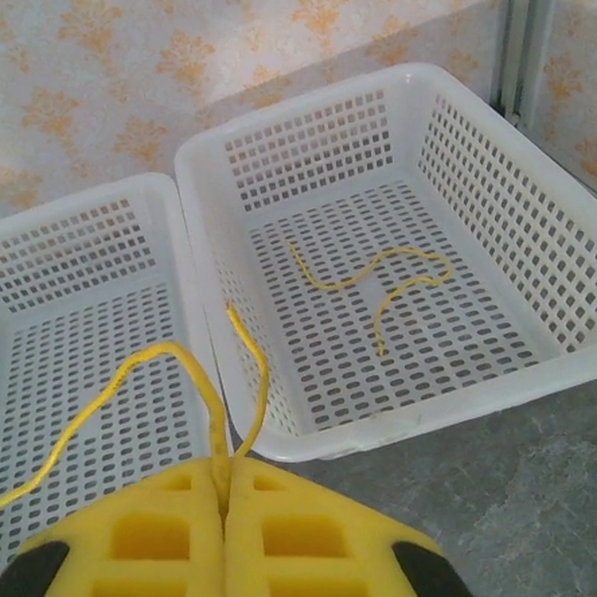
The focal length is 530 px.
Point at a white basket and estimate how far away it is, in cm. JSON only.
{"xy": [371, 163], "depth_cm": 54.7}
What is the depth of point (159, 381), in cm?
46.3
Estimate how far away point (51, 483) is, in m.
0.422
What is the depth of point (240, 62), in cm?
53.0
